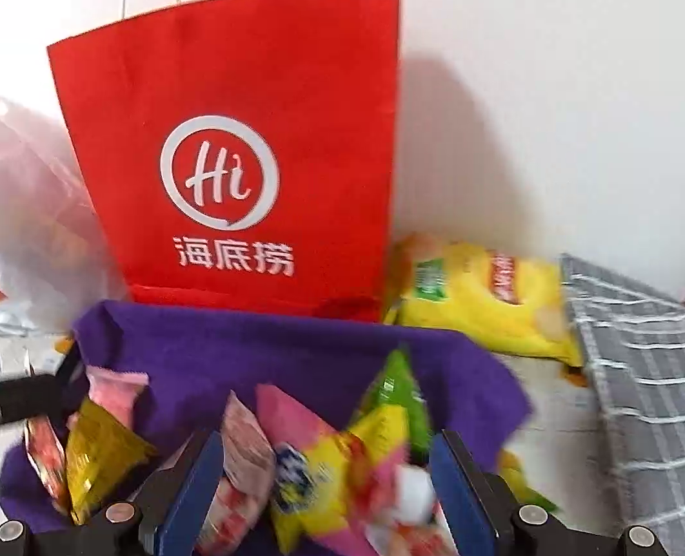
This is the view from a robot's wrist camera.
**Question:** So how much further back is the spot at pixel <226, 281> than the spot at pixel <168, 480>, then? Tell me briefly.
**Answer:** 23 centimeters more distance.

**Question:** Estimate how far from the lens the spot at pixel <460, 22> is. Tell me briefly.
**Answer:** It's 27 centimeters away.

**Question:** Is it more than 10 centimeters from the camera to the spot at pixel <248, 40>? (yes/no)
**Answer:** yes

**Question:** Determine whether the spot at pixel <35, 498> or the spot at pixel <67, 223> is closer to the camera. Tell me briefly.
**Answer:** Going with the spot at pixel <35, 498>.

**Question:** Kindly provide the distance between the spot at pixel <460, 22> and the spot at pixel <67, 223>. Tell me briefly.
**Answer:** About 38 centimeters.

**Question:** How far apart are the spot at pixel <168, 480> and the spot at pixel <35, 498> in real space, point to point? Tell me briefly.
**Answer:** My estimate is 24 centimeters.

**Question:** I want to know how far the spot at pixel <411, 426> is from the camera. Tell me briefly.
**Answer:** Close to 23 centimeters.

